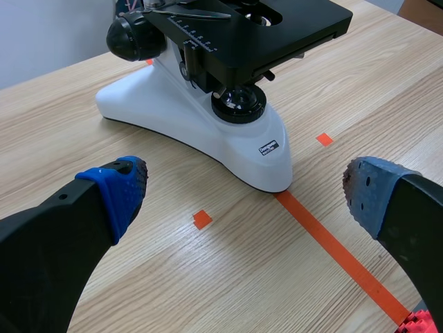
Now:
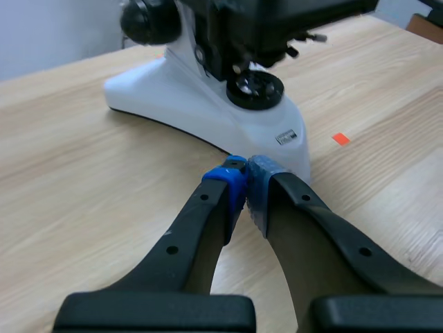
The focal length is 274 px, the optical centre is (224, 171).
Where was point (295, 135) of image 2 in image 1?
[277, 145]
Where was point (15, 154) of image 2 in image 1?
[18, 167]
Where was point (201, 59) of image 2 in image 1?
[185, 75]
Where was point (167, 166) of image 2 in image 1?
[161, 174]
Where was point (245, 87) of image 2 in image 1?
[228, 102]
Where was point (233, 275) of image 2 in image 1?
[222, 276]
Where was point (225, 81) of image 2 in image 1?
[210, 93]
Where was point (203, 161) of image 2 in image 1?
[194, 168]
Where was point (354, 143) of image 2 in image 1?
[337, 144]
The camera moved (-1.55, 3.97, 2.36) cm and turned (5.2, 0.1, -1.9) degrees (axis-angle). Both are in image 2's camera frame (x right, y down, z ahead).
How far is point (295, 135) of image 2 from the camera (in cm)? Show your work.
In image 1: (277, 145)
Lens distortion: small
Without the rotation = (277, 145) rotated by (-5.2, -0.1, 1.9) degrees = (277, 172)
Shift in y = 172 - 135 = 37 px
Pixels from centre = 172 - 171 = 1 px
Depth = (focal length * move down - pixels from centre * move ahead) / shift = (274 * 3.97 - 1 * 2.36) / 37 = (1087.78 - 2.36) / 37 = 1085.42 / 37 = 29.3 cm
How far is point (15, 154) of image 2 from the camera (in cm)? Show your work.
In image 1: (18, 167)
Lens distortion: small
Without the rotation = (18, 167) rotated by (-5.2, -0.1, 1.9) degrees = (17, 185)
Shift in y = 185 - 154 = 31 px
Pixels from centre = 185 - 171 = 14 px
Depth = (focal length * move down - pixels from centre * move ahead) / shift = (274 * 3.97 - 14 * 2.36) / 31 = (1087.78 - 33.04) / 31 = 1054.74 / 31 = 34.0 cm
